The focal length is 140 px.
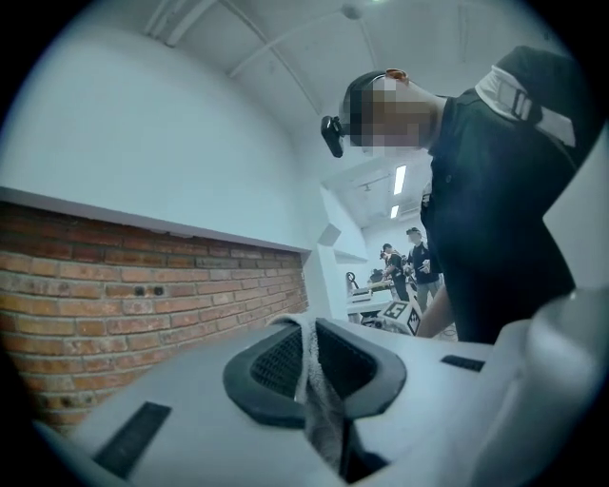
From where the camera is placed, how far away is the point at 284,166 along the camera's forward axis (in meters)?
1.28

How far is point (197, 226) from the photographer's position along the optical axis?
466 mm

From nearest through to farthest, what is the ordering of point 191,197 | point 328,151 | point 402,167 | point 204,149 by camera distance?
point 191,197
point 204,149
point 328,151
point 402,167

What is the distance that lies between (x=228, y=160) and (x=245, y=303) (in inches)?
31.59

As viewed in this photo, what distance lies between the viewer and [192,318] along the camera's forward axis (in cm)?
45.9

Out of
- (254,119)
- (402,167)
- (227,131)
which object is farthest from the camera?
(402,167)

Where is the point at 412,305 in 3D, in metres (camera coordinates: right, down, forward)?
(0.237, 0.134, 0.271)

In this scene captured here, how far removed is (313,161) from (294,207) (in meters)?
0.72

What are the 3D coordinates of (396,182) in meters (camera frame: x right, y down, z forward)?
(1.998, -1.470, 2.795)

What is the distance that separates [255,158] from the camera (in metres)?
0.90

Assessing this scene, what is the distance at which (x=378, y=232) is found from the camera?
15.422 ft

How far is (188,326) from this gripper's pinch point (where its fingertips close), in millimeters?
639

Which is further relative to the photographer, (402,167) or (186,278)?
(402,167)

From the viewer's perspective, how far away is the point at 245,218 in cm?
69.8

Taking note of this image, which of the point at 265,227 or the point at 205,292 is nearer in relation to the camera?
the point at 205,292

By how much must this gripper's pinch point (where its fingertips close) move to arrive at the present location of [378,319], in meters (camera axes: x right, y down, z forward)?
(0.163, 0.123, 0.199)

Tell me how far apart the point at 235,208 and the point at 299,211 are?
0.70 metres

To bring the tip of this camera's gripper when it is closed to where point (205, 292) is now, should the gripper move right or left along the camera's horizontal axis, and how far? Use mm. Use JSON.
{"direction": "left", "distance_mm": 463}

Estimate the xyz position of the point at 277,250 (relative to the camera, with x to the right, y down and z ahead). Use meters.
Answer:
(-0.233, 0.029, 1.081)

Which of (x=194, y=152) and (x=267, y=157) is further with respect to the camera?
(x=267, y=157)

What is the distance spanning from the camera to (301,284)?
1.23 metres

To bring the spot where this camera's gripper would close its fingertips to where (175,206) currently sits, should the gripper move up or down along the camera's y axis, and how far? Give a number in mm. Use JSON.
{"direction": "up", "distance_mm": 198}

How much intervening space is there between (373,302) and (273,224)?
4.601 feet

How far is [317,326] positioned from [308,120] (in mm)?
2291

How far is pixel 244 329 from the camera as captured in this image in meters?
0.65

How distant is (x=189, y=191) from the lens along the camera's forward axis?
0.46m

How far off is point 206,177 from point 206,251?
34.5 cm
